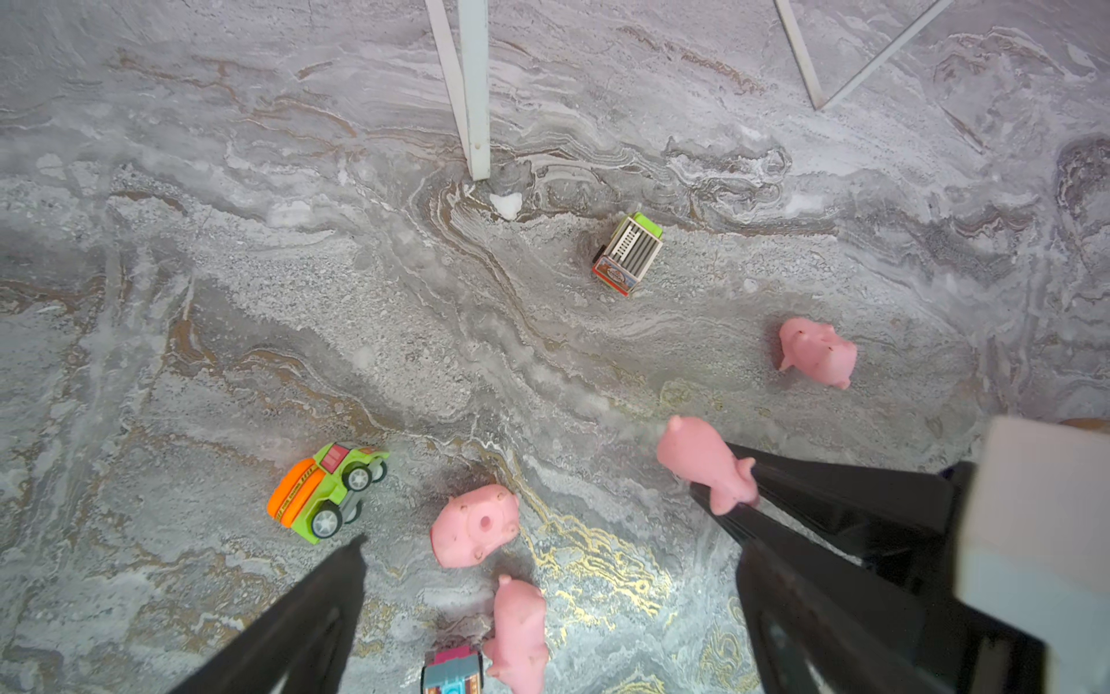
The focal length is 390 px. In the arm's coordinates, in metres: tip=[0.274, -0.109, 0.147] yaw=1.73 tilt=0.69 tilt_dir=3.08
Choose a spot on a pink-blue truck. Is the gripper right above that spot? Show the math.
Pink-blue truck: pixel (454, 669)
Going straight down, the gripper lands at: (511, 486)
Error right in the image ≈ -0.026 m
Error up in the image ≈ -0.075 m
Image right, in the arm's axes = (cos(yaw), sin(yaw)) = (cos(1.73), sin(1.73)) = (-0.159, 0.987)
Image up, in the arm's axes = (-sin(yaw), cos(yaw)) = (-0.987, -0.159)
Move = error right × image right + error up × image up = -0.026 × (-0.159, 0.987) + (-0.075) × (-0.987, -0.159) = (0.078, -0.014) m
Target = tip + move = (0.274, -0.109) + (0.078, -0.014) = (0.352, -0.123) m
Length of the move = √(0.078² + (-0.014)²) = 0.079 m
Lined up (within 0.02 m)? 0.079 ≥ 0.02, so no
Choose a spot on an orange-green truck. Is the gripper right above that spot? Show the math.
Orange-green truck: pixel (327, 489)
Going straight down, the gripper lands at: (511, 486)
Error right in the image ≈ -0.090 m
Error up in the image ≈ 0.003 m
Image right, in the arm's axes = (cos(yaw), sin(yaw)) = (cos(1.73), sin(1.73)) = (-0.159, 0.987)
Image up, in the arm's axes = (-sin(yaw), cos(yaw)) = (-0.987, -0.159)
Move = error right × image right + error up × image up = -0.090 × (-0.159, 0.987) + 0.003 × (-0.987, -0.159) = (0.011, -0.089) m
Target = tip + move = (0.274, -0.109) + (0.011, -0.089) = (0.285, -0.198) m
Length of the move = √(0.011² + (-0.089)²) = 0.090 m
Lined up (within 0.02 m)? 0.090 ≥ 0.02, so no
